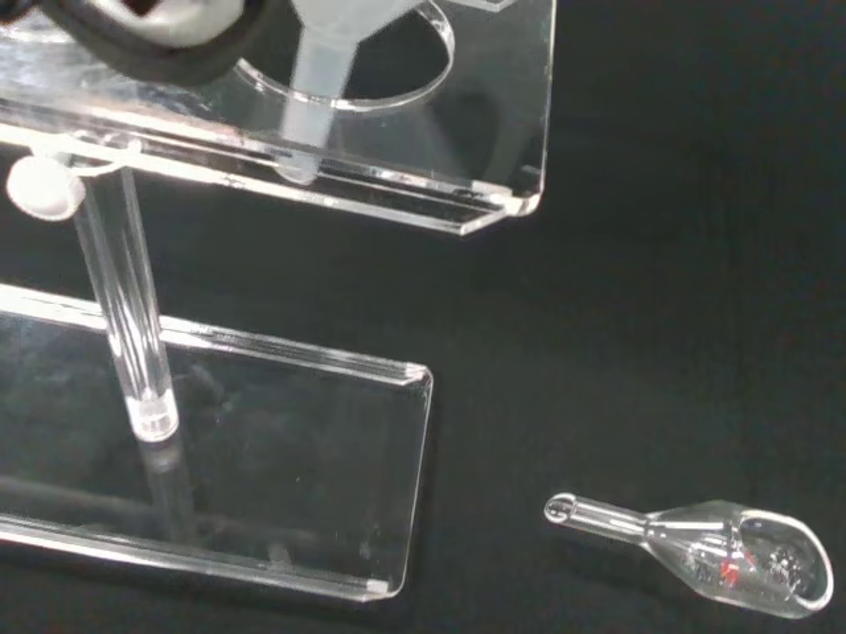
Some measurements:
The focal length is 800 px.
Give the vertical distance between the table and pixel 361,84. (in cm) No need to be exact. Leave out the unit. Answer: 19
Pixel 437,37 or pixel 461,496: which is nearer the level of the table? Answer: pixel 461,496
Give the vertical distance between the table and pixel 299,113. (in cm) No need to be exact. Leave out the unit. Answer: 19
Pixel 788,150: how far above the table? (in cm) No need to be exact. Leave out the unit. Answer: 0
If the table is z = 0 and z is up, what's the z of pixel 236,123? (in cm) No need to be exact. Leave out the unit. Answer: 19
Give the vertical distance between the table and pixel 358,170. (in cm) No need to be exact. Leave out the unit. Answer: 19
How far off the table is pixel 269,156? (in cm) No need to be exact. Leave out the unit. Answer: 18
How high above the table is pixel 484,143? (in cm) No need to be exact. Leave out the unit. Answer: 19
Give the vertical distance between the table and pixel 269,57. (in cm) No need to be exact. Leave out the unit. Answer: 19
